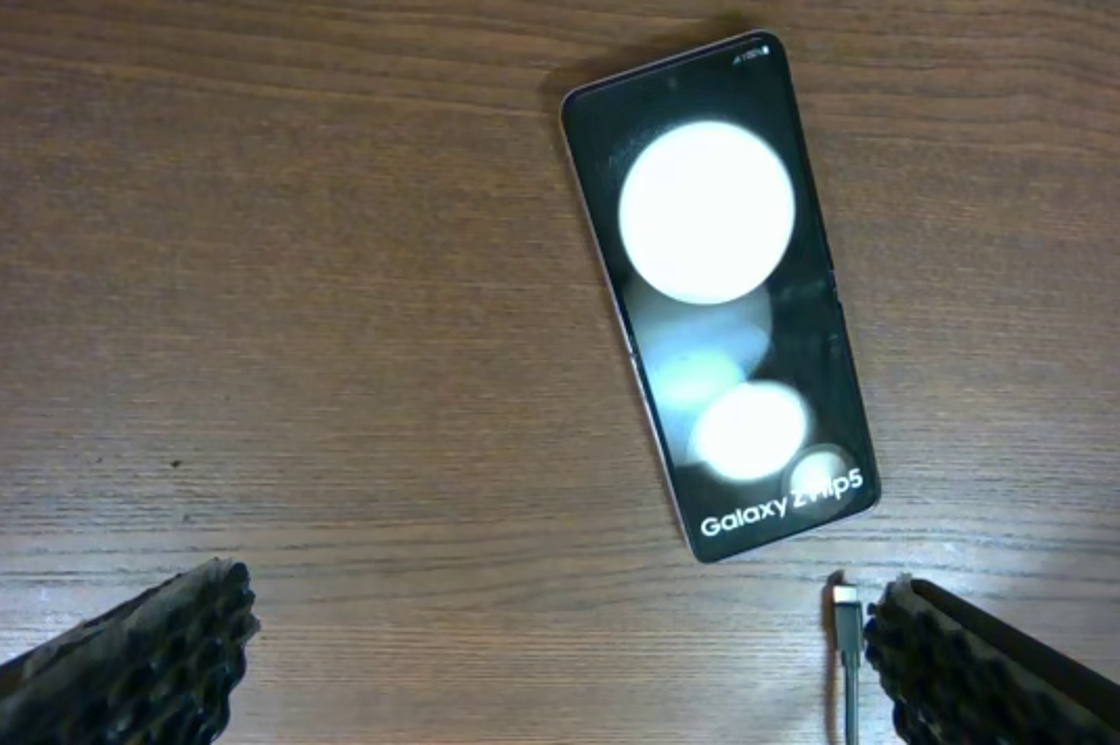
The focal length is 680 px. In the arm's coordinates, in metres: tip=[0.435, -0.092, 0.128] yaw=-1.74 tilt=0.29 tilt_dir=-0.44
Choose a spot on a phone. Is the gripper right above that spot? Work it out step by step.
Phone: at (681, 128)
Going straight down, the gripper lands at: (543, 396)
Offset right in the picture ≈ 0.042 m
Offset up in the picture ≈ 0.086 m
Picture right, in the arm's axes = (cos(yaw), sin(yaw)) = (cos(-1.74), sin(-1.74)) = (-0.168, -0.986)
Picture up, in the arm's axes = (-sin(yaw), cos(yaw)) = (0.986, -0.168)
Move = offset right * picture right + offset up * picture up = 0.042 * (-0.168, -0.986) + 0.086 * (0.986, -0.168) = (0.078, -0.056) m
New position = tip + move = (0.435, -0.092) + (0.078, -0.056) = (0.513, -0.148) m
Distance to move = sqrt(0.078^2 + (-0.056)^2) = 0.096 m
Lined up (within 0.02 m)? 0.096 >= 0.02, so no
